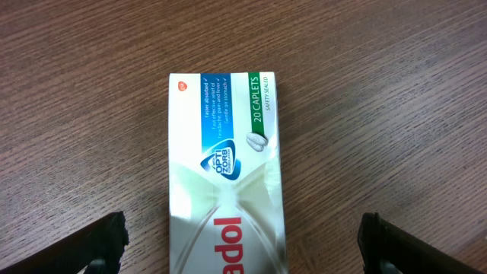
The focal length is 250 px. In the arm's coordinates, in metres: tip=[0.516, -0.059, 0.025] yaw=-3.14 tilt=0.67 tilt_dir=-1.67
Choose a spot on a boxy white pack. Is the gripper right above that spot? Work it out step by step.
Boxy white pack: at (225, 189)
Where the gripper would land: (239, 221)
Offset right in the image ≈ -0.006 m
Offset up in the image ≈ 0.014 m
Image right, in the arm's axes = (cos(yaw), sin(yaw)) = (cos(-3.14), sin(-3.14)) = (-1.000, -0.002)
Image up, in the arm's axes = (-sin(yaw), cos(yaw)) = (0.002, -1.000)
Move = offset right * image right + offset up * image up = -0.006 * (-1.000, -0.002) + 0.014 * (0.002, -1.000) = (0.006, -0.014) m
Target = tip + move = (0.516, -0.059) + (0.006, -0.014) = (0.522, -0.073) m
Distance to move = sqrt(0.006^2 + (-0.014)^2) = 0.015 m
Lined up (within 0.02 m)? 0.015 < 0.02, so yes
